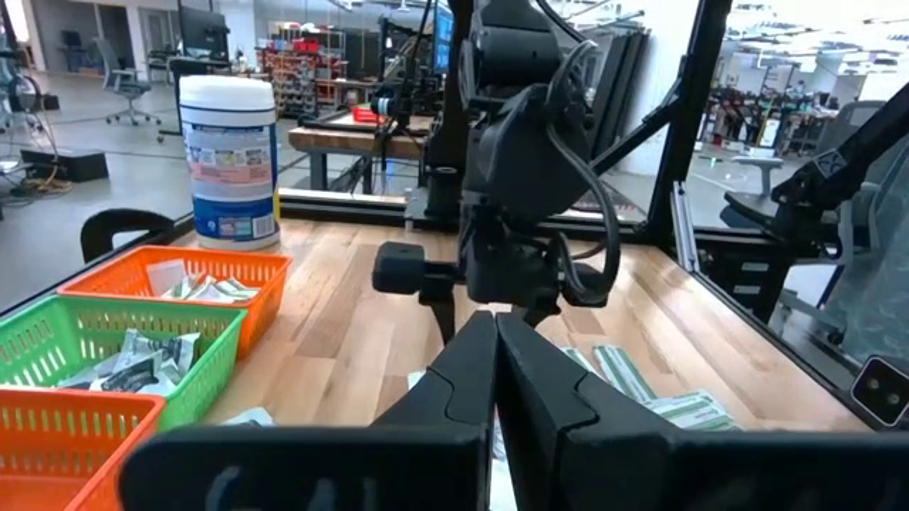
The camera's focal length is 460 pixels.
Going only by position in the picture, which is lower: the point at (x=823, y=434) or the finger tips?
the point at (x=823, y=434)

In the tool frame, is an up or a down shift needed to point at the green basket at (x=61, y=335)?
down

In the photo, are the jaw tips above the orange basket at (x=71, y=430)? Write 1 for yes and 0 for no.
1

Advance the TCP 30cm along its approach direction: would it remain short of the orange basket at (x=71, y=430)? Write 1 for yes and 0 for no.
0

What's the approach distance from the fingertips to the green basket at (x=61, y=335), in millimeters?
220mm

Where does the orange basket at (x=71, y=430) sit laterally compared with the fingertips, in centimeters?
left: 23.3cm

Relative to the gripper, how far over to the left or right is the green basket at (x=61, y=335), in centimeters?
left: 32.5cm

